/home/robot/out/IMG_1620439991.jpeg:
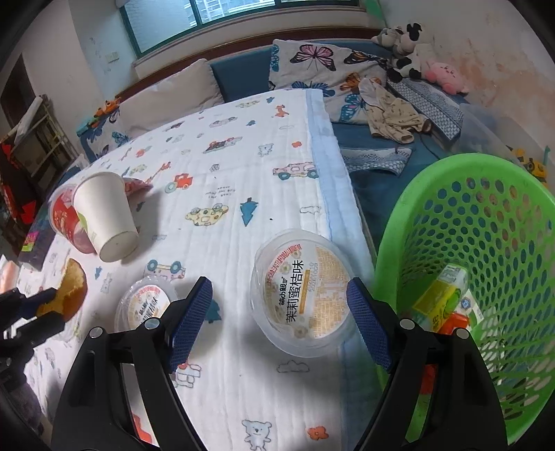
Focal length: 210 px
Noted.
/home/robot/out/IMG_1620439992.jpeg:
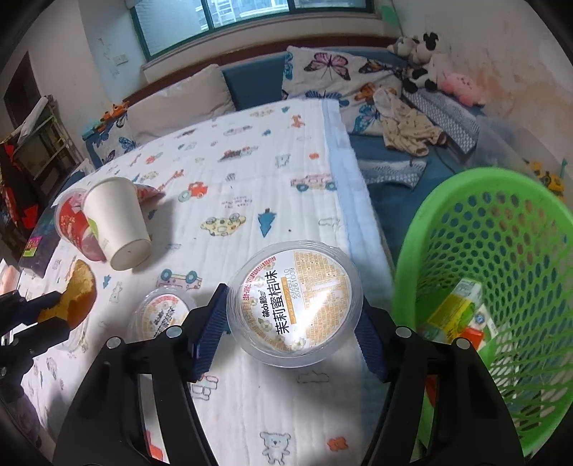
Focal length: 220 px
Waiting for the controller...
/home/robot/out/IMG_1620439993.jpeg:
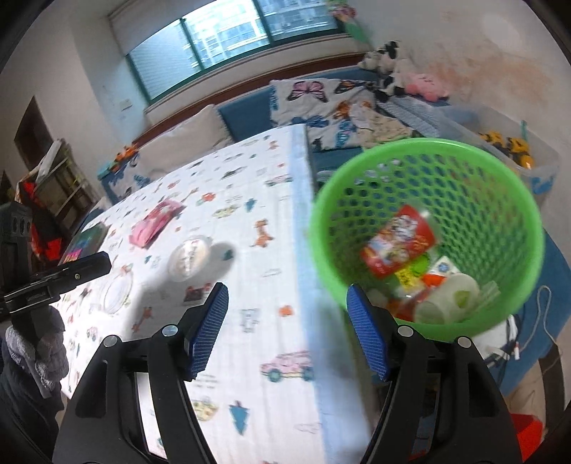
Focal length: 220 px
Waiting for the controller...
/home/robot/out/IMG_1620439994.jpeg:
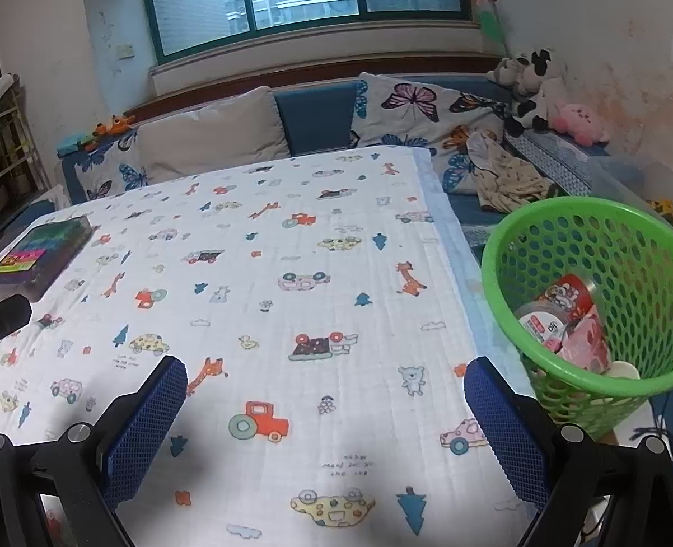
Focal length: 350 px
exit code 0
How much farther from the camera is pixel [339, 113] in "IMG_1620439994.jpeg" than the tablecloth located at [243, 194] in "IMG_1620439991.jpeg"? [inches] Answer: 40.6 inches
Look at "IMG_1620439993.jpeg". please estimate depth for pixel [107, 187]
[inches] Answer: 52.1 inches
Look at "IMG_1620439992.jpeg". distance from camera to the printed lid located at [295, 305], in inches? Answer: 4.0 inches
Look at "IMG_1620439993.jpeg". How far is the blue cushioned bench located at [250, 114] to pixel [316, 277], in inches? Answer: 47.9 inches
